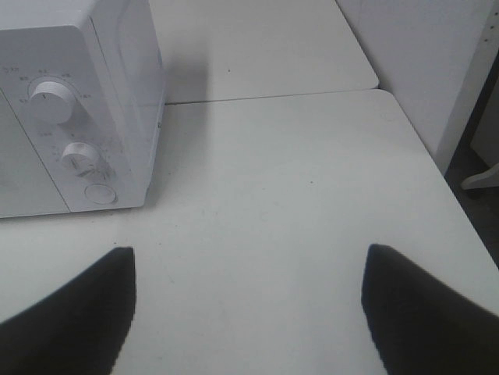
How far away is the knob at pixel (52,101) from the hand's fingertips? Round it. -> 31 cm.
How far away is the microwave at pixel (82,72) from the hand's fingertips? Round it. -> 31 cm.
